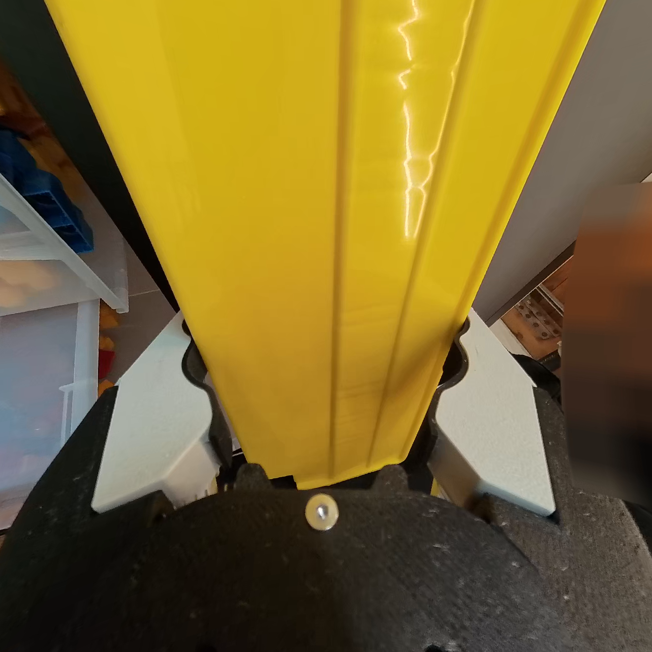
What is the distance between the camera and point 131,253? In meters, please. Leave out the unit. 0.484
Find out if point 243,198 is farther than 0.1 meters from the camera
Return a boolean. False
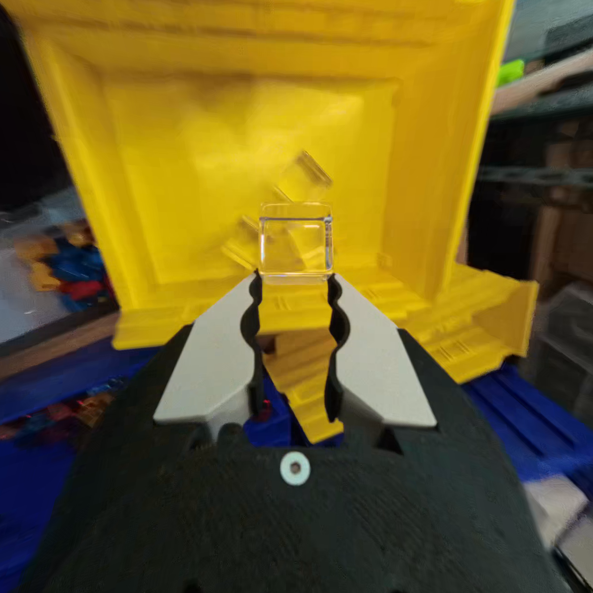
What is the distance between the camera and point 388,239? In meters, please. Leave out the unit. 0.283
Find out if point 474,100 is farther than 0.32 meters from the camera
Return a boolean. False
